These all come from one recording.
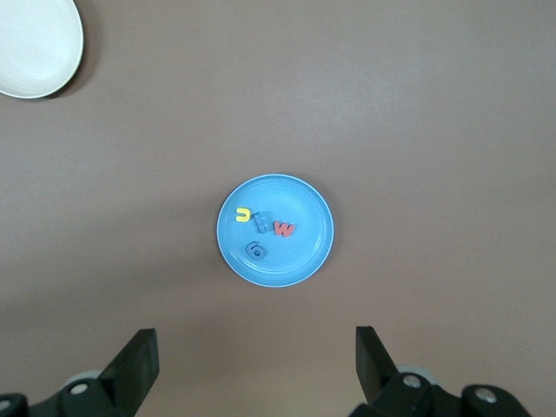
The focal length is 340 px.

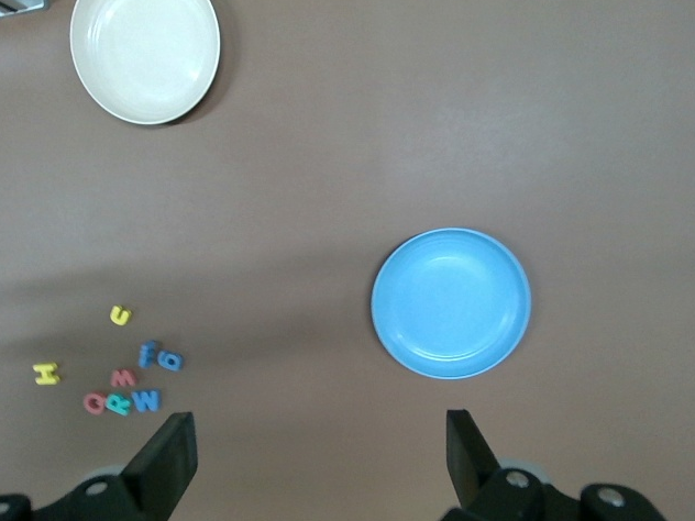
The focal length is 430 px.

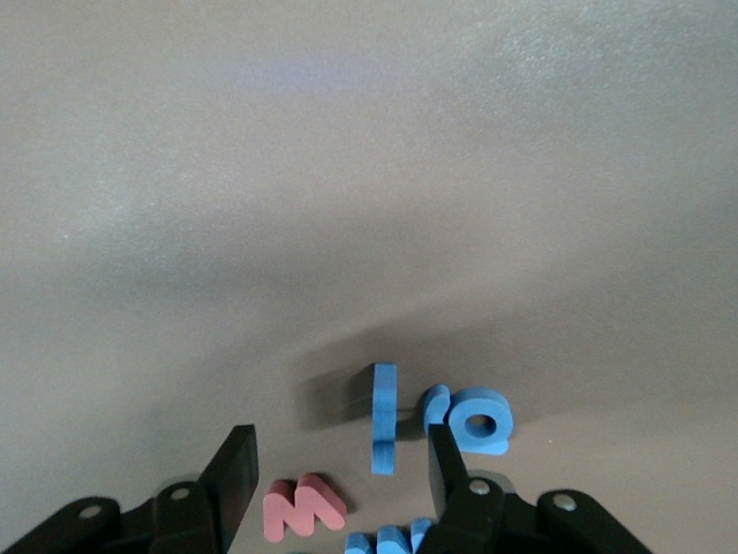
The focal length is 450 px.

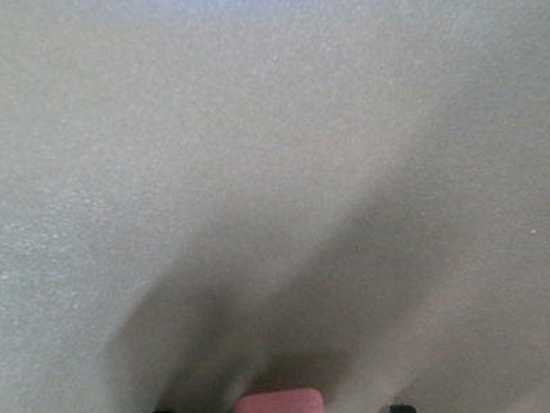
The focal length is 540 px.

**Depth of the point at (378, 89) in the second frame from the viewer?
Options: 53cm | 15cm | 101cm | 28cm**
53cm

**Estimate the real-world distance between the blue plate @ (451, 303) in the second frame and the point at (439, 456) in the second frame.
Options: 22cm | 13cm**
22cm

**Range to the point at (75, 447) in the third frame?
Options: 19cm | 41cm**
19cm

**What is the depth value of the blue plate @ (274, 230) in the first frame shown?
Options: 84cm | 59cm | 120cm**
59cm

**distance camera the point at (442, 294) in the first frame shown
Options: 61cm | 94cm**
61cm

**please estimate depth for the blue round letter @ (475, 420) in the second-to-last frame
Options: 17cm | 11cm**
17cm

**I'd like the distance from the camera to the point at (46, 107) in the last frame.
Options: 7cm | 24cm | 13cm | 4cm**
13cm

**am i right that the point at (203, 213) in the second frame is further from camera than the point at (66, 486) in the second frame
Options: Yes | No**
No

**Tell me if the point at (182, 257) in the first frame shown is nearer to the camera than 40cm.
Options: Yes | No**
No

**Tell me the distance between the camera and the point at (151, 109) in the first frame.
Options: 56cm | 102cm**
56cm

